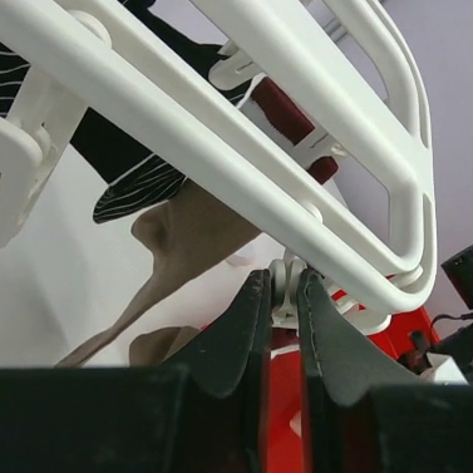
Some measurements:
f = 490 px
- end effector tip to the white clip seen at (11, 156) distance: 0.083 m.
